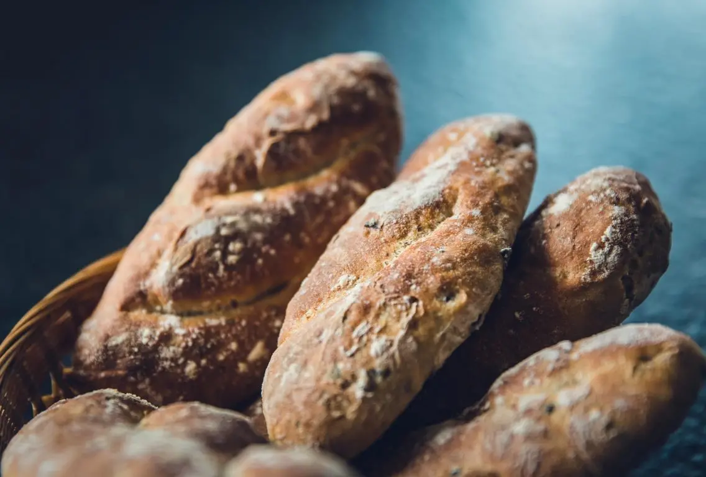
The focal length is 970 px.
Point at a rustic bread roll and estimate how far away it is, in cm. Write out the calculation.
Position in the image: (240, 236)
Endpoints: (122, 389), (382, 58)
Size in the image = sqrt((382 - 122)^2 + (389 - 58)^2) = 421 px
Actual size: about 16.5 cm
Depth = focal length * actual size / size in the image = 970 * 16.5 / 421 = 38.0 cm
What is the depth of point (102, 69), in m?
0.496
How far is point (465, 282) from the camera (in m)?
0.298
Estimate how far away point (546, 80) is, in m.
0.476
